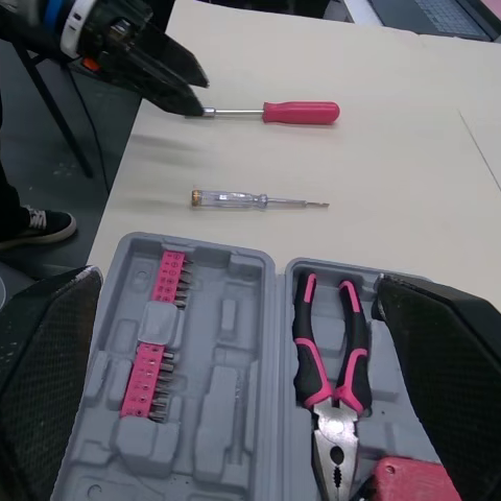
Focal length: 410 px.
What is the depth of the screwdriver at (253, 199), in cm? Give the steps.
Real size ≈ 12.1 cm
Edge pixels: (191, 197), (324, 203)
Apparent size = sqrt((324 - 191)^2 + (203 - 197)^2) = 133 px
Distance = focal length * real size / apparent size = 410 * 12.1 / 133 = 37.3 cm
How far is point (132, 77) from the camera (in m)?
0.309
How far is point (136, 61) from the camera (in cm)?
29.5
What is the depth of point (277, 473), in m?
0.220
